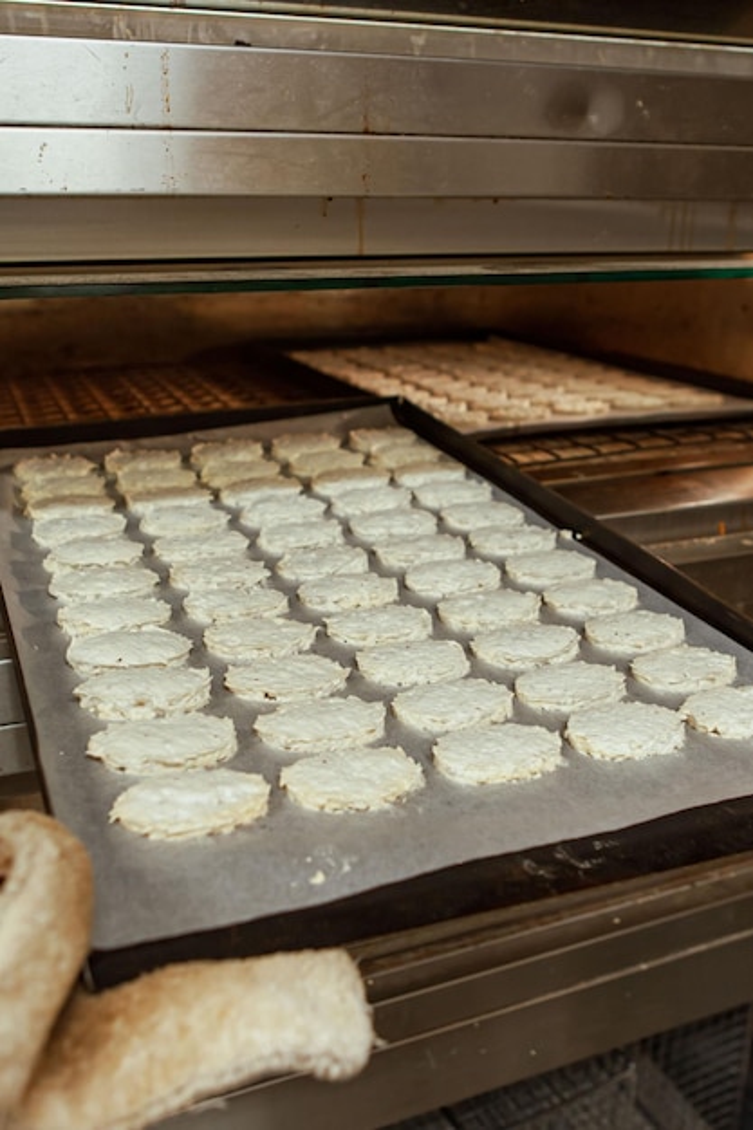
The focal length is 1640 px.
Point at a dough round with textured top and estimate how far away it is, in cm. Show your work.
Location: (192, 804)
Opposite edges: (111, 815), (268, 795)
Size in the image = sqrt((268 - 111)^2 + (815 - 795)^2) = 158 px
Real size ≈ 7.2 cm
Depth = focal length * real size / size in the image = 1640 * 7.2 / 158 = 74.7 cm
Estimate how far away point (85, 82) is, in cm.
76.5
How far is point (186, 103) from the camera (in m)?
0.79
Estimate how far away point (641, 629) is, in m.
0.94
